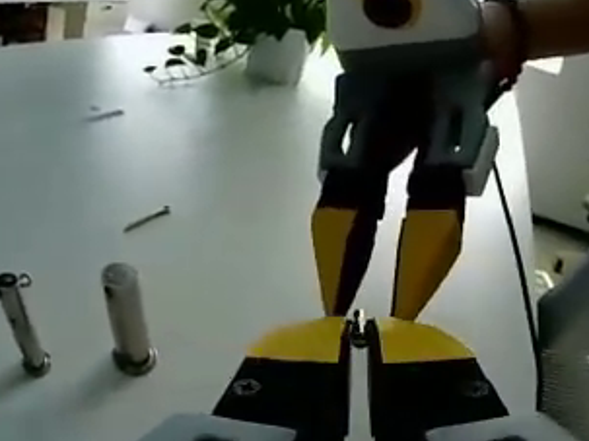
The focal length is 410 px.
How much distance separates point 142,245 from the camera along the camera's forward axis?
1.031ft

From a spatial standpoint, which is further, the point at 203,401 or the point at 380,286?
the point at 380,286

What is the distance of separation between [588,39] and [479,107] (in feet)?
0.535

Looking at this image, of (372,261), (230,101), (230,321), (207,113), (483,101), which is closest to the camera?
(483,101)

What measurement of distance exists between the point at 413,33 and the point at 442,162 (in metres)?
0.062

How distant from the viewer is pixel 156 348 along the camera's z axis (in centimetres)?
23.3

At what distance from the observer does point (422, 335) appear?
0.102 metres

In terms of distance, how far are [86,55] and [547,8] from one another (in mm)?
948

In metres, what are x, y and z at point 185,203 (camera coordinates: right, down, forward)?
(-0.103, -0.014, 0.383)

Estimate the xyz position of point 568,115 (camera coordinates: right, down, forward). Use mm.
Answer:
(1605, -559, 1976)

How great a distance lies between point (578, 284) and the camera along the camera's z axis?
0.283m

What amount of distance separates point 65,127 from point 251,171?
26.2cm

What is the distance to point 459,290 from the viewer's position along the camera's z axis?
1.075 ft

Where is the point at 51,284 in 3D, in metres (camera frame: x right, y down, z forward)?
(-0.170, 0.053, 0.251)

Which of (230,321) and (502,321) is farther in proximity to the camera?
(502,321)

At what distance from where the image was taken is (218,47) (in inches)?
29.81

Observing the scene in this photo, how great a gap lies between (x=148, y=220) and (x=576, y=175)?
2.526 metres

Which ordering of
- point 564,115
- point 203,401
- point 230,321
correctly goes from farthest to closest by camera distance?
1. point 564,115
2. point 230,321
3. point 203,401

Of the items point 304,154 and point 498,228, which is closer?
point 498,228

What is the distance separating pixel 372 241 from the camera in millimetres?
185

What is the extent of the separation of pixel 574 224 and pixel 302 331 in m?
2.716

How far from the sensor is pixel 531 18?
224 mm

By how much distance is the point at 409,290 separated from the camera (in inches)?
5.88
